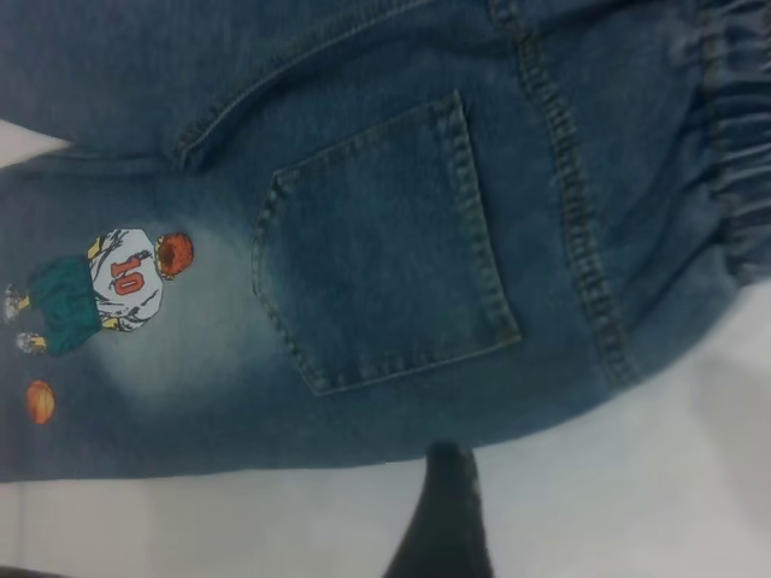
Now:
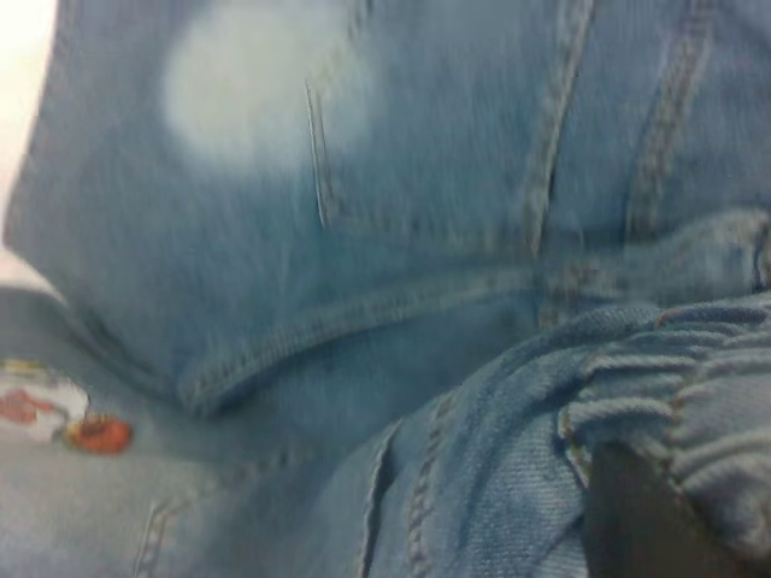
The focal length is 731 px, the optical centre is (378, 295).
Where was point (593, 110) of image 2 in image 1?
out of view
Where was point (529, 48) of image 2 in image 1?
out of view
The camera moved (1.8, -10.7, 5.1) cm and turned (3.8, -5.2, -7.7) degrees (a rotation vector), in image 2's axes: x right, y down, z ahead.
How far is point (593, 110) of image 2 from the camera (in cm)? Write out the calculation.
Match in image 1: out of view, so can't triangulate
Estimated depth ≈ 25.7 cm
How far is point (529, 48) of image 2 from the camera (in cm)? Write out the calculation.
Match in image 1: out of view, so can't triangulate
Estimated depth ≈ 27.6 cm
